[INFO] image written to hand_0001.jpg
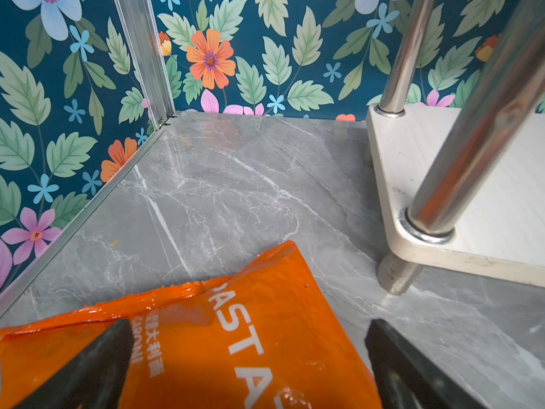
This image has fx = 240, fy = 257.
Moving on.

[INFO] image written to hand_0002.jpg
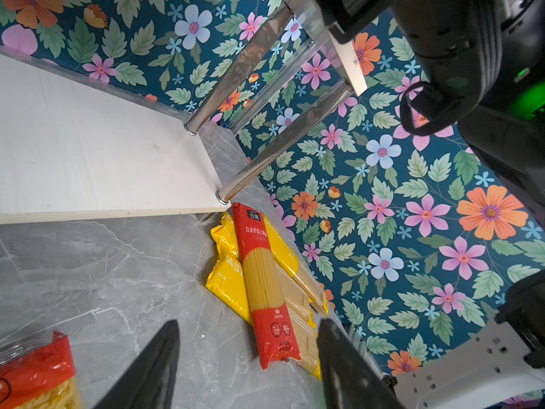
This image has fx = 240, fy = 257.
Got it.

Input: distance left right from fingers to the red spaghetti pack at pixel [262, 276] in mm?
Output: 24 millimetres right or so.
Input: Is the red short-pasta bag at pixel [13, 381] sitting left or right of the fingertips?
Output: From what I can see, left.
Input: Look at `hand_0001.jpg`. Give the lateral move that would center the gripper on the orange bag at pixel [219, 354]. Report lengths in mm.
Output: 14 millimetres left, roughly.
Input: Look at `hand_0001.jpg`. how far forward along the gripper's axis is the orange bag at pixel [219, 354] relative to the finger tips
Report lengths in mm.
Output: That'd be 9 millimetres.
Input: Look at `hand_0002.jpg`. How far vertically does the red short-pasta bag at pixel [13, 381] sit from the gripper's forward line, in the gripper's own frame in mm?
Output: Looks like 103 millimetres down.
